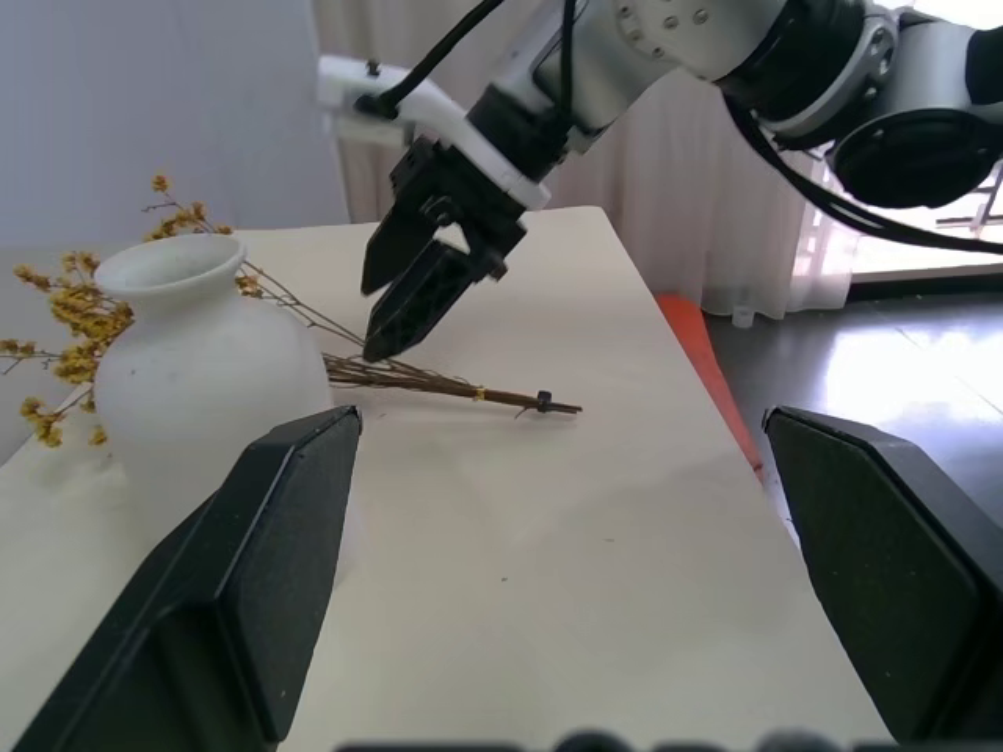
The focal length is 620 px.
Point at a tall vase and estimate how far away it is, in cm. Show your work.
Location: (213, 367)
Edges: (99, 415), (298, 322)
Size in the image = √((298 − 99)² + (415 − 322)²) = 220 px
Physical size ≈ 7.3 cm
Distance from the camera = focal length × physical size / size in the image = 620 × 7.3 / 220 = 20.6 cm
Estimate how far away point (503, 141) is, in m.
0.289
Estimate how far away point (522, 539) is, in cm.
28.1
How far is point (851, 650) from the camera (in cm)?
7.9
